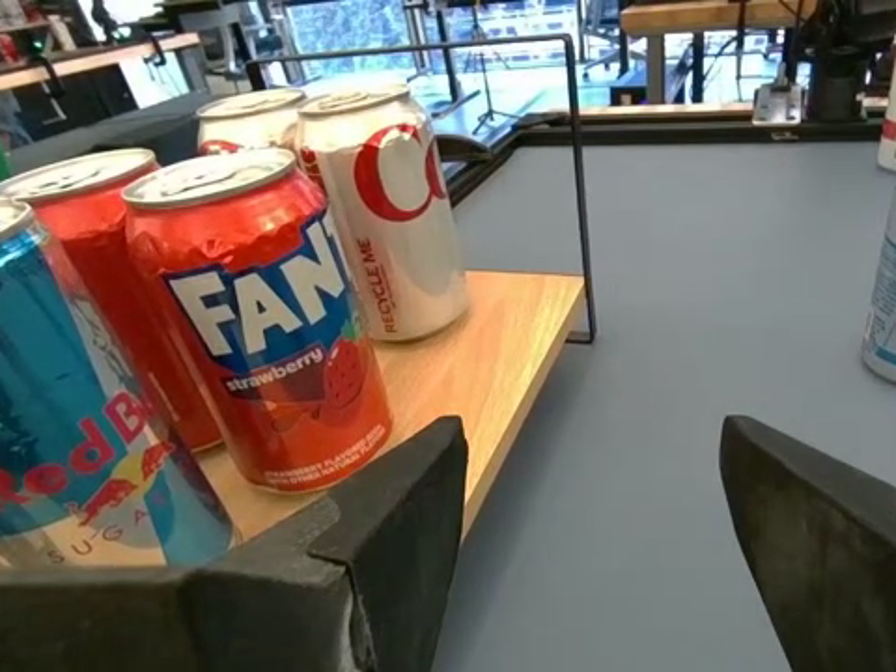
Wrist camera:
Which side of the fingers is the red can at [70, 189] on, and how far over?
That's 0.18 m to the left.
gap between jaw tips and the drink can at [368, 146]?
My estimate: 0.21 m.
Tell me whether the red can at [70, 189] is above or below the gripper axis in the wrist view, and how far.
Should be 0.03 m up.
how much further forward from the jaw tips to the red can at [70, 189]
That'd be 0.12 m.
